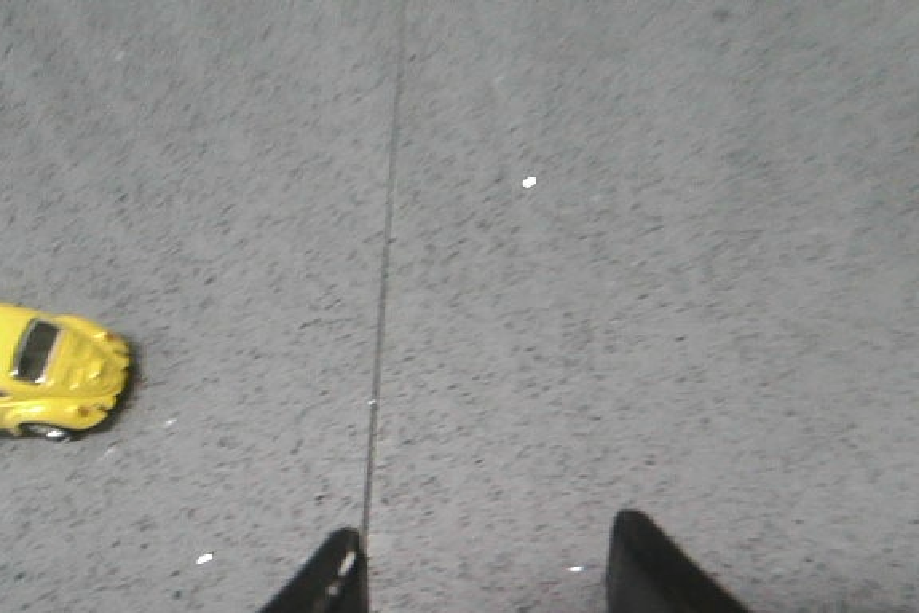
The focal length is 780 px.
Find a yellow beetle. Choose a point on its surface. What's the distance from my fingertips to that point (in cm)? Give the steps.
Where the fingertips would meet: at (500, 580), depth ≈ 11.7 cm
Yellow beetle: at (50, 374), depth ≈ 29.0 cm
Forward = object depth - fingertip depth = 29.0 - 11.7 = 17.3 cm
Right of the fingertips ≈ -16.0 cm
Down from the fingertips ≈ -2.8 cm
Total distance = √(forward² + right² + down²) = √(17.3² + (-16.0)² + (-2.8)²) = 23.7 cm
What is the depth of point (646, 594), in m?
0.094
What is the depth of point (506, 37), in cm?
41.5
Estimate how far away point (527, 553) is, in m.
0.269
